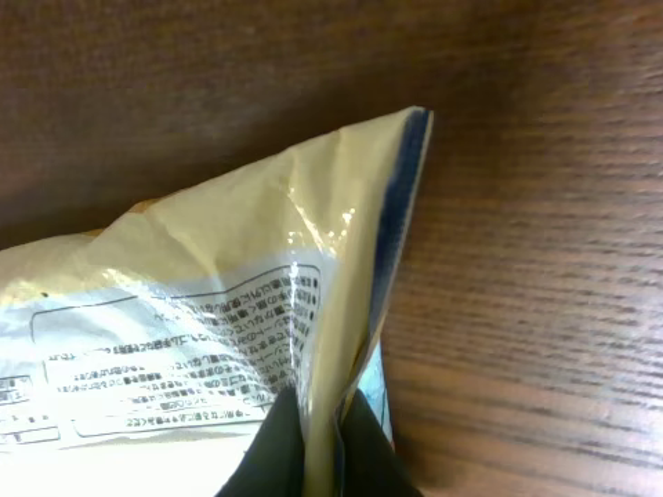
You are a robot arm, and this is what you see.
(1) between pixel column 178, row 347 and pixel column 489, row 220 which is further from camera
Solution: pixel column 178, row 347
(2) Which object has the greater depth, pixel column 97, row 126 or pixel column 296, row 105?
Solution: pixel column 97, row 126
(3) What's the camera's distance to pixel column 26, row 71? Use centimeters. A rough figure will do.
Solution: 11 cm
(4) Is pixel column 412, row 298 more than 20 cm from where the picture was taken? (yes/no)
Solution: no
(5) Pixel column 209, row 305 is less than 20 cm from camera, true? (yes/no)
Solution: yes
